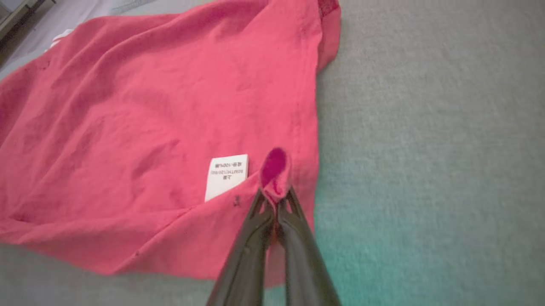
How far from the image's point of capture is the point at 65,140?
0.195 meters

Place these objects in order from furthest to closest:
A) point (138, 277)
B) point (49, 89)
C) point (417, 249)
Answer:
point (49, 89) → point (138, 277) → point (417, 249)

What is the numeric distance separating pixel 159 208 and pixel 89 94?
151 millimetres

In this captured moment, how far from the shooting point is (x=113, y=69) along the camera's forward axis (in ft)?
0.662

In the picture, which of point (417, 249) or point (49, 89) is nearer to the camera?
point (417, 249)

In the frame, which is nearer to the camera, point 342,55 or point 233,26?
point 342,55

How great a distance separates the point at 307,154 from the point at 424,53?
12.6 cm

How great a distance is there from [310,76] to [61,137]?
238 millimetres

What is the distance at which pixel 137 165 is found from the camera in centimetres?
16.4

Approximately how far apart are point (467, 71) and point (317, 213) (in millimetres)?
149

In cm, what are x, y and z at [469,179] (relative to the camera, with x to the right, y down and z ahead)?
(11.7, 0.6, 12.0)

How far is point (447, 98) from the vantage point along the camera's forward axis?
0.140 meters

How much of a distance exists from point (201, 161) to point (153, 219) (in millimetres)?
50

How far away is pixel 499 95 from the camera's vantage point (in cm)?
13.3

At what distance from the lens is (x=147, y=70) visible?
194 millimetres

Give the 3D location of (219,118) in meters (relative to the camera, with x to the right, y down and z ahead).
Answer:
(-0.041, -0.039, 0.159)

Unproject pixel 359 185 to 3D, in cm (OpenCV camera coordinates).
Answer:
(5.5, 1.0, 13.3)

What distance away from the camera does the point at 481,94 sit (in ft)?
0.445

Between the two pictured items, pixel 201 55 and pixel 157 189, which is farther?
pixel 201 55

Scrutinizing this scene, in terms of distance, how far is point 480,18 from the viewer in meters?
0.160

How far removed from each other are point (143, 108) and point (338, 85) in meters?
0.167

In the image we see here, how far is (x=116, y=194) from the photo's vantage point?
162 mm

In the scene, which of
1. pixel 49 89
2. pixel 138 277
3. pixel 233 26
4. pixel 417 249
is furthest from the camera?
pixel 49 89
